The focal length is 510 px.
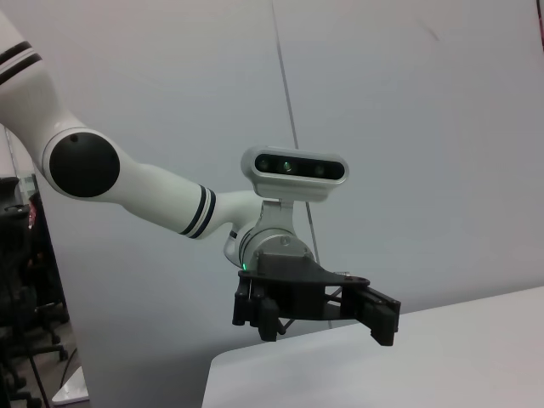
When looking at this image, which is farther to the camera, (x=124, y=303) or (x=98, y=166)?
(x=124, y=303)

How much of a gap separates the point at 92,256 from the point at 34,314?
6.849ft

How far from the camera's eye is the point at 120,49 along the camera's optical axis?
0.801 m

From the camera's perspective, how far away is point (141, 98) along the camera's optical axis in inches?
31.96

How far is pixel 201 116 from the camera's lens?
0.822 meters

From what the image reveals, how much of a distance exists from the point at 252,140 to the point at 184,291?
27.3 centimetres

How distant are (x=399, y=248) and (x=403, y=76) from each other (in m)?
0.285

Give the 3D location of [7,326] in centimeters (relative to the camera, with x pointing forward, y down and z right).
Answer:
(233.7, 54.7, -121.7)

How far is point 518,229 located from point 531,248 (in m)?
0.041

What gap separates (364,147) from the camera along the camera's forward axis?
84.8 cm

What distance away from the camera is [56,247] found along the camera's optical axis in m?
0.830

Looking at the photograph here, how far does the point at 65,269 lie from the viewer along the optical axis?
835 mm

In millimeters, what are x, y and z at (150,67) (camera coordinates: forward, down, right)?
(807, -215, -199)

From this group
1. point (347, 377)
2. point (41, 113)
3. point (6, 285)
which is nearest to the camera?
point (41, 113)

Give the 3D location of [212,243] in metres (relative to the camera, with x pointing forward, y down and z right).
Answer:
(0.848, 0.063, -0.108)

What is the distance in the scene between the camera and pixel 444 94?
2.785 feet

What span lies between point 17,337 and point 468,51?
2.418 metres

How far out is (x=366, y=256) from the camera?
871mm

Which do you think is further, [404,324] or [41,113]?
[404,324]

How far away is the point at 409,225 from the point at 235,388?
0.385m

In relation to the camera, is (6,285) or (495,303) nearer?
(495,303)

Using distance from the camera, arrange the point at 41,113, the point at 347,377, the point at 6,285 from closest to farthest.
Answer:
the point at 41,113, the point at 347,377, the point at 6,285

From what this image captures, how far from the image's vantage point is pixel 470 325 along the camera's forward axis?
0.794m
